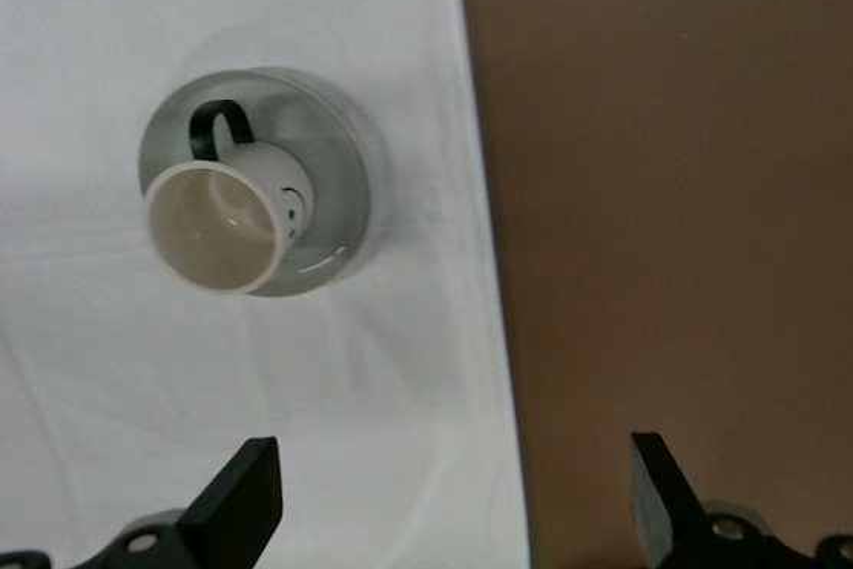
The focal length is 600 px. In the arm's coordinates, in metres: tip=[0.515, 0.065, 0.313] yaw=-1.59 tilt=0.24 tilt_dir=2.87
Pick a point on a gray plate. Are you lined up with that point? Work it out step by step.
Gray plate: at (292, 115)
Spot straight below the gripper: (501, 166)
Error right in the picture ≈ -0.160 m
Error up in the picture ≈ 0.039 m
Picture right, in the arm's axes = (cos(yaw), sin(yaw)) = (cos(-1.59), sin(-1.59)) = (-0.019, -1.000)
Picture up, in the arm's axes = (-sin(yaw), cos(yaw)) = (1.000, -0.019)
Move = error right × picture right + error up × picture up = -0.160 × (-0.019, -1.000) + 0.039 × (1.000, -0.019) = (0.042, 0.159) m
New position = tip + move = (0.515, 0.065) + (0.042, 0.159) = (0.557, 0.224) m
Distance to move = √(0.042² + 0.159²) = 0.164 m
Lined up (within 0.02 m)? 0.164 ≥ 0.02, so no
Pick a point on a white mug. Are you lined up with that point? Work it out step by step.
White mug: at (226, 215)
Spot straight below the gripper: (501, 166)
Error right in the picture ≈ -0.224 m
Error up in the picture ≈ -0.041 m
Picture right, in the arm's axes = (cos(yaw), sin(yaw)) = (cos(-1.59), sin(-1.59)) = (-0.019, -1.000)
Picture up, in the arm's axes = (-sin(yaw), cos(yaw)) = (1.000, -0.019)
Move = error right × picture right + error up × picture up = -0.224 × (-0.019, -1.000) + (-0.041) × (1.000, -0.019) = (-0.037, 0.225) m
New position = tip + move = (0.515, 0.065) + (-0.037, 0.225) = (0.478, 0.290) m
Distance to move = √((-0.037)² + 0.225²) = 0.228 m
Lined up (within 0.02 m)? 0.228 ≥ 0.02, so no
